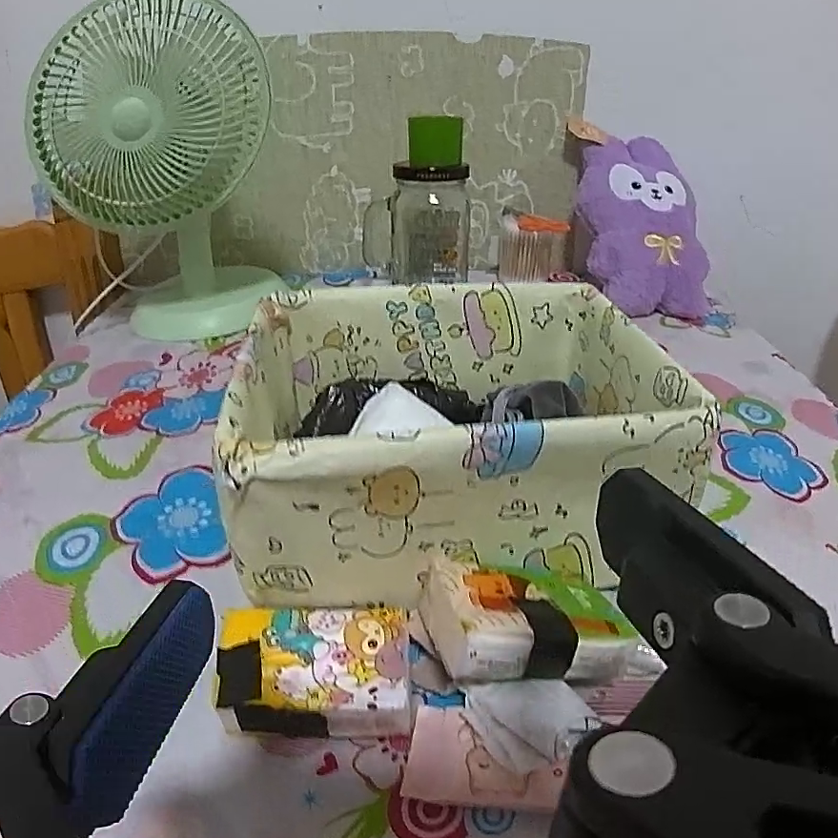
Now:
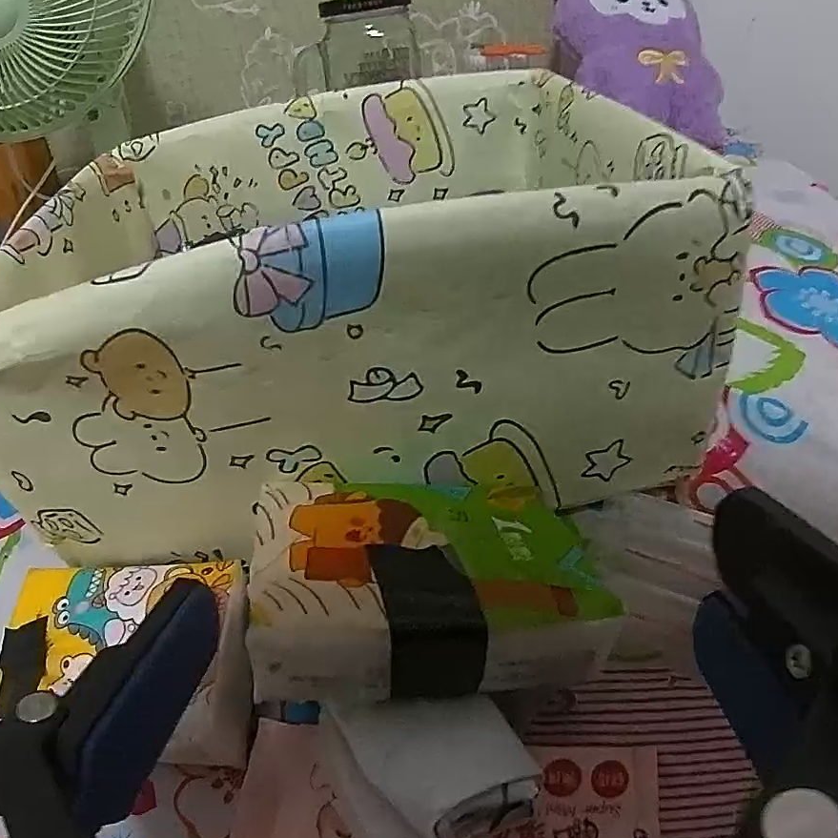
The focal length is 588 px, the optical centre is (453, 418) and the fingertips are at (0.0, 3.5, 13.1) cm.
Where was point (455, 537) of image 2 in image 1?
[552, 595]
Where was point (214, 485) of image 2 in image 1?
[402, 559]
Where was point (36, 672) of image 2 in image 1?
[255, 677]
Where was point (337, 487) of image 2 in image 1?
[478, 566]
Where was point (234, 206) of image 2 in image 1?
[360, 357]
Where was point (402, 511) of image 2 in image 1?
[519, 580]
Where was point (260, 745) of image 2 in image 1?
[420, 720]
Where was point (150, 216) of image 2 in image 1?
[292, 352]
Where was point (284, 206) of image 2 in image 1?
[397, 363]
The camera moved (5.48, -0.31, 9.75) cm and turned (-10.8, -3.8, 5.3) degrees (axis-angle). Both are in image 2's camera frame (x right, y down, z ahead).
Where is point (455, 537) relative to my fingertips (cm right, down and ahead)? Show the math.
In image 1: (552, 595)
Lens distortion: small
Corrected for the turn = (552, 595) rotated by (10.8, 3.8, -5.3) degrees = (599, 470)
Disparity in x = 599 - 455 = 144 px
Pixels from centre = 599 - 453 = 146 px
Depth = (focal length * move right - pixels from centre * move ahead) / disparity = (588 * 5.48 - 146 * 9.75) / 144 = (3222.24 - 1423.5) / 144 = 1798.74 / 144 = 12.5 cm
Right of the camera = (x - centre x) * depth / focal length = (455 - 453) * 12.5 / 588 = 0.0 cm
Down from the camera = (y - centre y) * depth / focal length = (537 - 418) * 12.5 / 588 = 2.5 cm
Offset = (right, down, depth) - fingertips = (0.0, 2.5, 12.5) - (0.0, 3.5, 13.1) = (0.0, -1.0, -0.6) cm
Would the fingertips close on that exact spot? maybe
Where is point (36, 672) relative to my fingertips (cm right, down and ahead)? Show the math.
In image 1: (255, 677)
Lens distortion: too large to triangulate
Depth by eye: about 11.1 cm
Right of the camera: about -10.6 cm
Down from the camera: about 6.5 cm
Offset = (right, down, depth) - fingertips = (-10.6, 6.5, 11.1) - (0.0, 3.5, 13.1) = (-10.6, 3.0, -2.0) cm
Would the fingertips close on that exact spot? no
